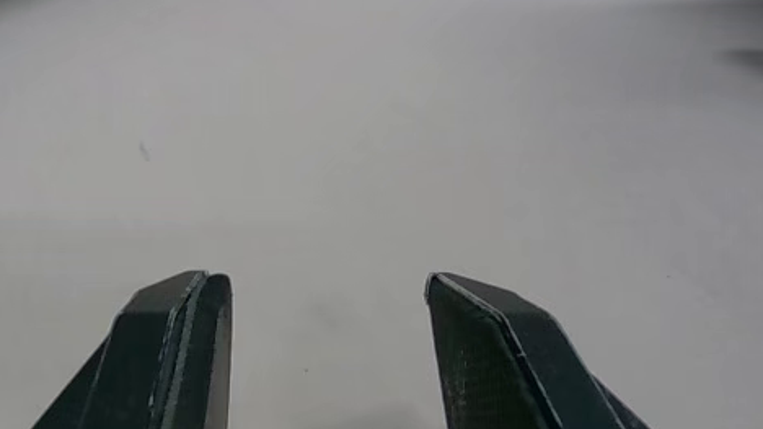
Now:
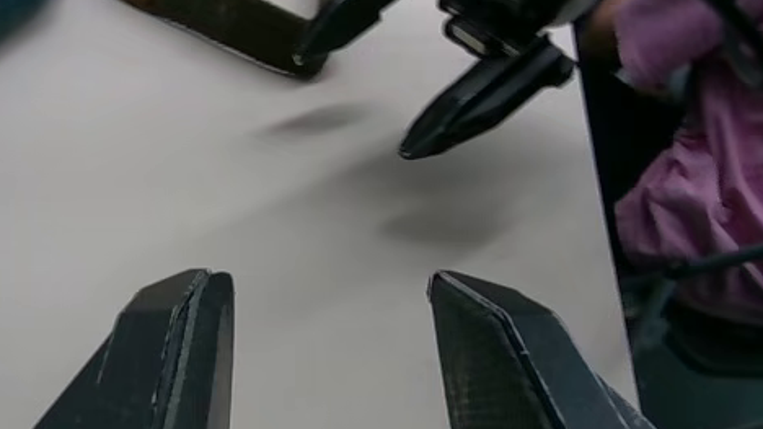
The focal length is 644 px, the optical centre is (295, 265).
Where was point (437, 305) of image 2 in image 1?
on the gripper
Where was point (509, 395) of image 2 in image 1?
on the gripper
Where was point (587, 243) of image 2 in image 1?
out of view
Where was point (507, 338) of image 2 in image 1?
on the gripper
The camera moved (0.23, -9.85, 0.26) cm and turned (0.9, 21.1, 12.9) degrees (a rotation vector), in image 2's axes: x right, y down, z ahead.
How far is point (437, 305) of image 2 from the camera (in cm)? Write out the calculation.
Same point in image 1: it moves with the camera, so can't triangulate
Estimated depth ≈ 9.7 cm
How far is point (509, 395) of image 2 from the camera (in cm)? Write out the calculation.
Same point in image 1: it moves with the camera, so can't triangulate
Estimated depth ≈ 6.9 cm
